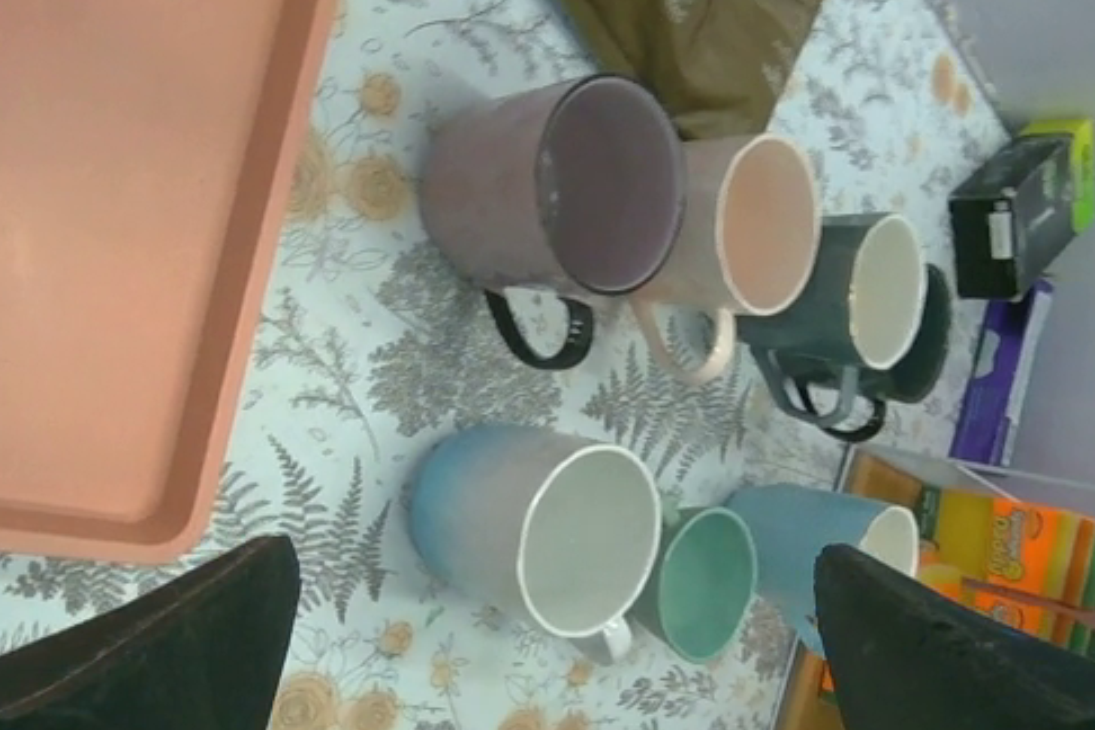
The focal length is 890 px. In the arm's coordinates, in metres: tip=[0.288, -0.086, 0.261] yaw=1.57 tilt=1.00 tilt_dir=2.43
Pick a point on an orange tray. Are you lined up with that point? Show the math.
Orange tray: pixel (86, 77)
Where the gripper would land if lowered vertically: (98, 415)
Gap right in the picture: about 0.005 m
Gap up in the picture: about 0.113 m
Picture right, in the arm's axes = (cos(yaw), sin(yaw)) = (cos(1.57), sin(1.57)) = (0.001, 1.000)
Picture up, in the arm's axes = (-sin(yaw), cos(yaw)) = (-1.000, 0.001)
Move = gap right * picture right + gap up * picture up = 0.005 * (0.001, 1.000) + 0.113 * (-1.000, 0.001) = (-0.113, 0.005) m
Target = tip + move = (0.288, -0.086) + (-0.113, 0.005) = (0.175, -0.081) m
Length of the move = sqrt((-0.113)^2 + 0.005^2) = 0.113 m
Lined up (within 0.02 m)? 0.113 >= 0.02, so no
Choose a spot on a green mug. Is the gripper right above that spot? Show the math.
Green mug: pixel (697, 595)
Where the gripper would land if lowered vertically: (98, 415)
Gap right in the picture: about 0.327 m
Gap up in the picture: about -0.143 m
Picture right, in the arm's axes = (cos(yaw), sin(yaw)) = (cos(1.57), sin(1.57)) = (0.001, 1.000)
Picture up, in the arm's axes = (-sin(yaw), cos(yaw)) = (-1.000, 0.001)
Move = gap right * picture right + gap up * picture up = 0.327 * (0.001, 1.000) + (-0.143) * (-1.000, 0.001) = (0.143, 0.327) m
Target = tip + move = (0.288, -0.086) + (0.143, 0.327) = (0.431, 0.241) m
Length of the move = sqrt(0.143^2 + 0.327^2) = 0.357 m
Lined up (within 0.02 m)? 0.357 >= 0.02, so no
